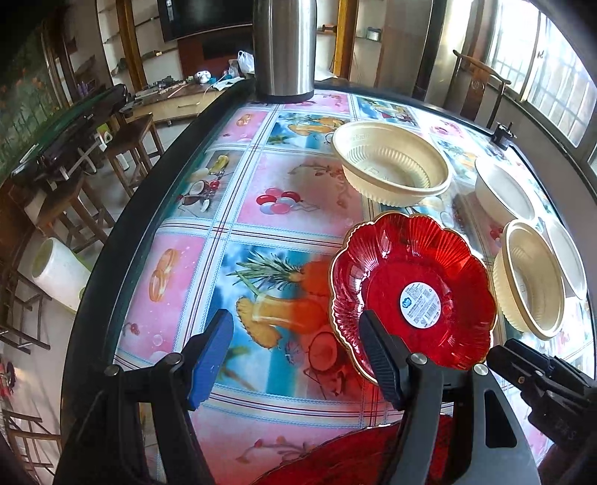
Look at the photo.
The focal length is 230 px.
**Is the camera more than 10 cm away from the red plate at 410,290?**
yes

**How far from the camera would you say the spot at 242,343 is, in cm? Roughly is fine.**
16 cm

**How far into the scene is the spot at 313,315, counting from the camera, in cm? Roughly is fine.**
17 cm

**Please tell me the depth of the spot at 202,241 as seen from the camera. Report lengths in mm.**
203 mm

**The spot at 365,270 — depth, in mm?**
185 mm

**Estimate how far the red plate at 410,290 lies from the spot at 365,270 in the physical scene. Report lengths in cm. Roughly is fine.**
5 cm

